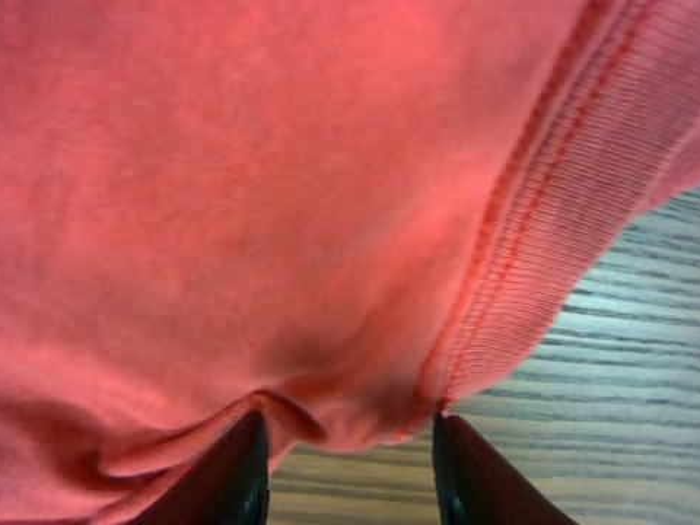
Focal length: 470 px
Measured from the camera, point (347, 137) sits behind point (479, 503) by 37 millimetres.
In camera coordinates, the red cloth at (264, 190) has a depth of 107 millimetres.
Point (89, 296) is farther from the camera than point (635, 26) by 24 millimetres.
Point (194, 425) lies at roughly 139 millimetres from the camera.
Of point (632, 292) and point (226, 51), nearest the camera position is point (226, 51).
